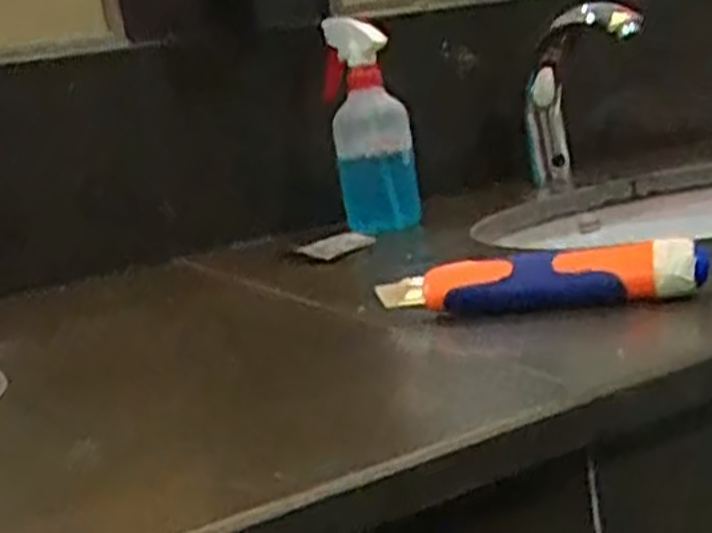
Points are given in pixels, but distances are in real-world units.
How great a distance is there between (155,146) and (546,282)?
48.0 centimetres

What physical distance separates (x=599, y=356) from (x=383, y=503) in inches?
8.43

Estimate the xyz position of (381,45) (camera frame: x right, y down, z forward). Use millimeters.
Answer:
(21, -181, 763)

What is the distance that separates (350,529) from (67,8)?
0.685 meters

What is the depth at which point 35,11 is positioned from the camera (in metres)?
0.872

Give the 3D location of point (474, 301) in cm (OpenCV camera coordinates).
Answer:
(6.1, 1.8, 47.9)

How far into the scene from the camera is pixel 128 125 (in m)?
0.815

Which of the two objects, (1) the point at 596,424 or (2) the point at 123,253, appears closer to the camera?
(1) the point at 596,424

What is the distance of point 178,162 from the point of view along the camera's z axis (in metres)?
0.853

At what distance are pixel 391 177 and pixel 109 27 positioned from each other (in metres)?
0.287

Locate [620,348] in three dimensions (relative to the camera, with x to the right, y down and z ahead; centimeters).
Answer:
(13.6, 4.2, 48.3)

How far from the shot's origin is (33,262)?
3.005 ft

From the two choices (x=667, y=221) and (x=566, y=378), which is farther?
(x=667, y=221)

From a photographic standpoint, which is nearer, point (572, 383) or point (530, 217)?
point (572, 383)

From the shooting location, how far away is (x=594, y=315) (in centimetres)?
46.3

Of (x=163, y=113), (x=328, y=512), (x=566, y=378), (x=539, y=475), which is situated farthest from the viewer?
(x=163, y=113)

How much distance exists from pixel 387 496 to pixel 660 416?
0.124 metres

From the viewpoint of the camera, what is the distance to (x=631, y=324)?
0.468 meters

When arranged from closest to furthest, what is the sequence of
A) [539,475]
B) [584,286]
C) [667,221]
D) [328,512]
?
1. [328,512]
2. [539,475]
3. [584,286]
4. [667,221]

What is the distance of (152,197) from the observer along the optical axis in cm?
86.3

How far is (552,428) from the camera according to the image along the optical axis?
345mm

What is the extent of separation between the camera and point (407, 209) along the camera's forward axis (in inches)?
32.76

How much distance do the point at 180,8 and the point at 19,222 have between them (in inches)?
10.50
